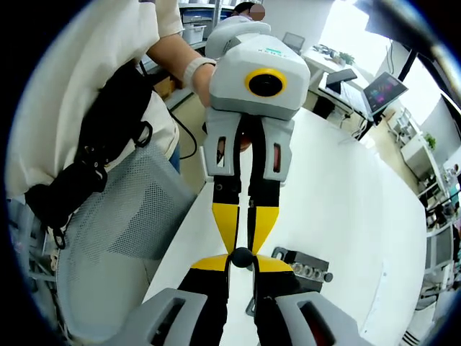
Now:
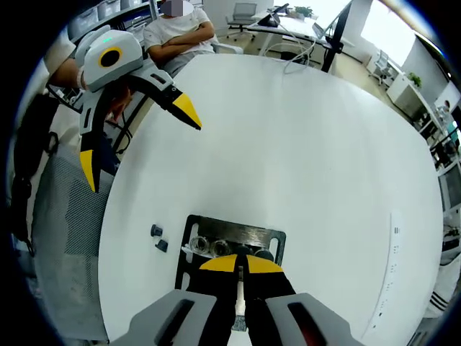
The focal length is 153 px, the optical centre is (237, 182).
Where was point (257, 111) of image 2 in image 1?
[319, 174]
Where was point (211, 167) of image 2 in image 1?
[290, 212]
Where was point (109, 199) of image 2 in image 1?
[190, 213]
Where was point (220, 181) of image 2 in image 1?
[296, 223]
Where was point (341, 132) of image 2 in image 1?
[365, 199]
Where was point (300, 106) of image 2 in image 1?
[344, 175]
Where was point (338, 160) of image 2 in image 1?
[360, 220]
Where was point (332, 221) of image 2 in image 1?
[350, 259]
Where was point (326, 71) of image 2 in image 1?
[360, 139]
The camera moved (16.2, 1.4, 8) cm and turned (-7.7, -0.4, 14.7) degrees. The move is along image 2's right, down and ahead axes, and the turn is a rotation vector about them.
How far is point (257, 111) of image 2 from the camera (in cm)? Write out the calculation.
In image 1: (319, 174)
Lens distortion: too large to triangulate
Estimated depth ~ 27.2 cm
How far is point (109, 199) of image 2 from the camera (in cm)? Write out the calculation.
In image 1: (190, 213)
Lens distortion: too large to triangulate
Estimated depth ~ 21.3 cm
